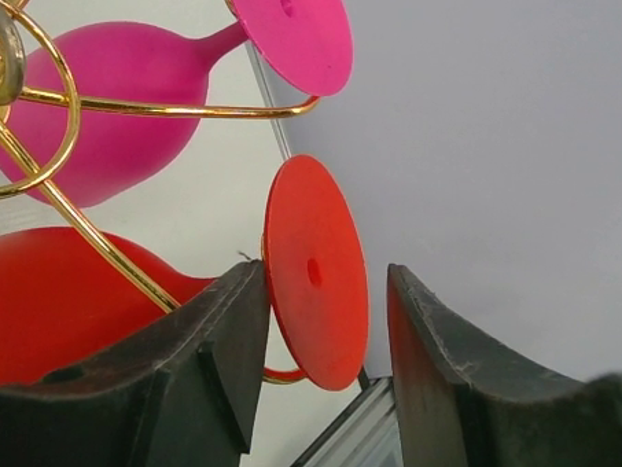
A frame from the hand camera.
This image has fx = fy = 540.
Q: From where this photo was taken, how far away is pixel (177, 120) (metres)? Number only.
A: 0.250
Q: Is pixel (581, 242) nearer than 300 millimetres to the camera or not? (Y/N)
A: N.
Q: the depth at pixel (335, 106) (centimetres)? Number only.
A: 73.8
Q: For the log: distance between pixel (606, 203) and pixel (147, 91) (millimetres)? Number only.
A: 528
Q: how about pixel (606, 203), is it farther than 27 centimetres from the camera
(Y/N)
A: Y.
